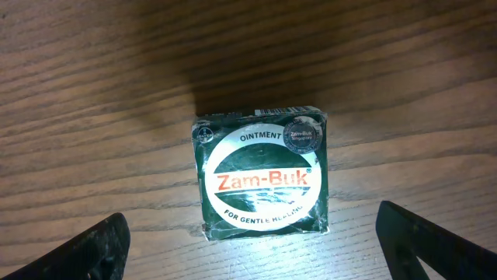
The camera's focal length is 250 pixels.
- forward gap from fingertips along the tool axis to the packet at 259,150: 3 centimetres
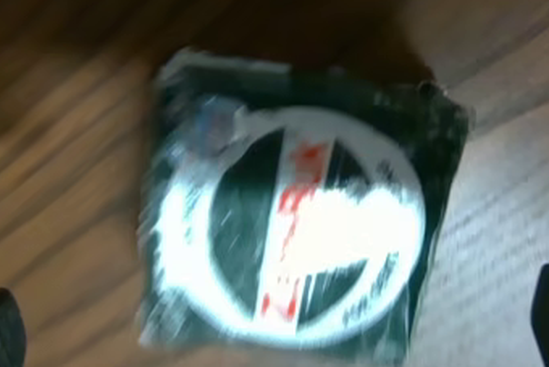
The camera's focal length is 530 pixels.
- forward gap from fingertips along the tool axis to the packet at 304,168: 2 centimetres
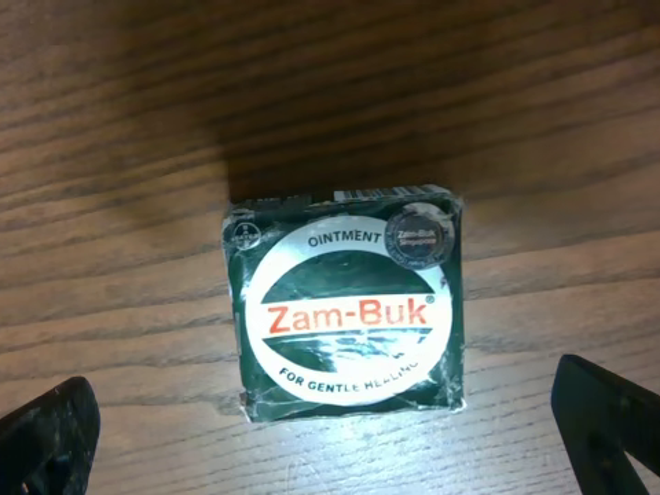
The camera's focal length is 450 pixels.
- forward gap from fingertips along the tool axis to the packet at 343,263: 3 centimetres
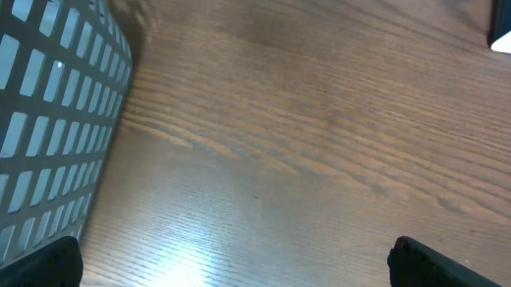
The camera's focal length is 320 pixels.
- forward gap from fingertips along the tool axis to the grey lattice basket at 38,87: 11 centimetres
